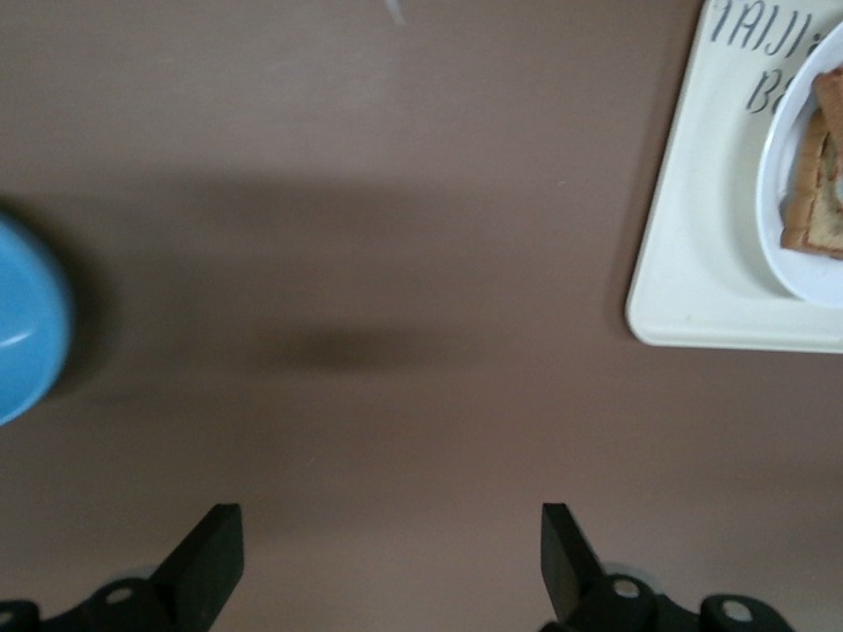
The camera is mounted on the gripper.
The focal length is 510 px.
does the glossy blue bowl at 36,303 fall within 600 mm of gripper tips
yes
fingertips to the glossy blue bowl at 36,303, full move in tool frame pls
left by 214 mm; up by 61 mm; forward by 132 mm
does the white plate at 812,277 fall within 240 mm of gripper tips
no
